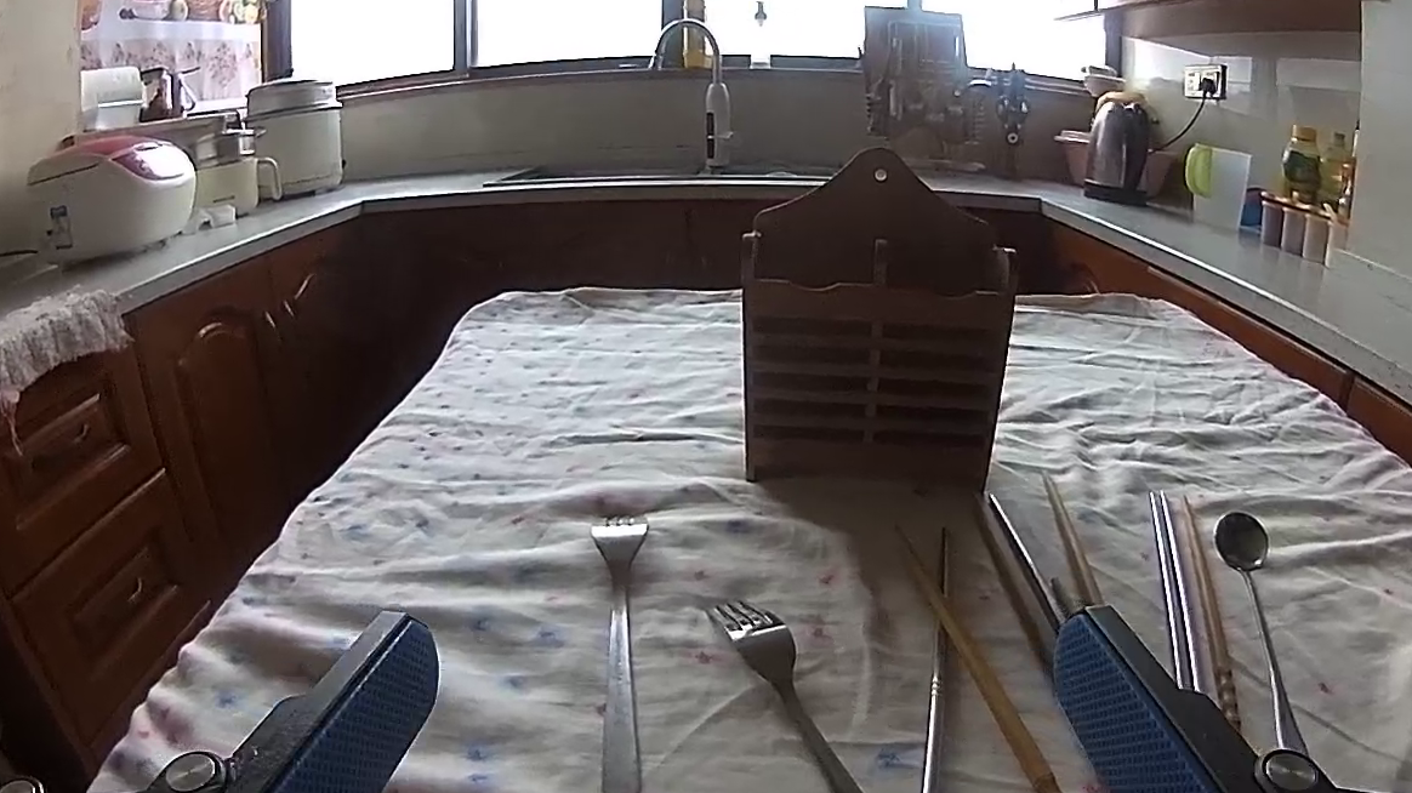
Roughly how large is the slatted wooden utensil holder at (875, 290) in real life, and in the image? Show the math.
Actual size ~ 19.2 cm
Opposite edges: (871, 477), (885, 150)
Size in pixels = sqrt((885 - 871)**2 + (477 - 150)**2) = 327 px
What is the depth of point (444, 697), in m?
0.26
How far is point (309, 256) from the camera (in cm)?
123.8
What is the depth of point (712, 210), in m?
1.42
